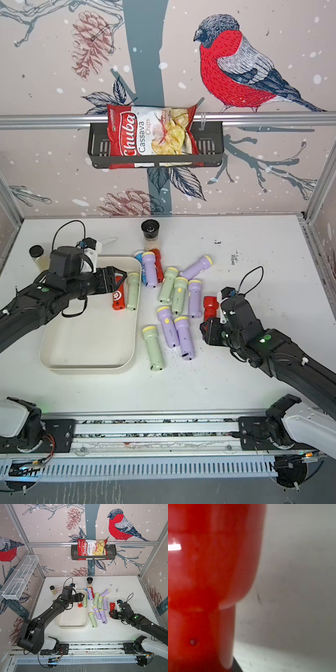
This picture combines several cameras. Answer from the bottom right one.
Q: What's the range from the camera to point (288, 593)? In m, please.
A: I'd say 0.162 m.
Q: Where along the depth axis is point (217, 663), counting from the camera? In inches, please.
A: Around 2.6 in.
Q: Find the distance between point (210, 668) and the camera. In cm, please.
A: About 6.3 cm.
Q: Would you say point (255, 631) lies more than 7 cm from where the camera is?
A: yes
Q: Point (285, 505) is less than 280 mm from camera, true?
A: yes
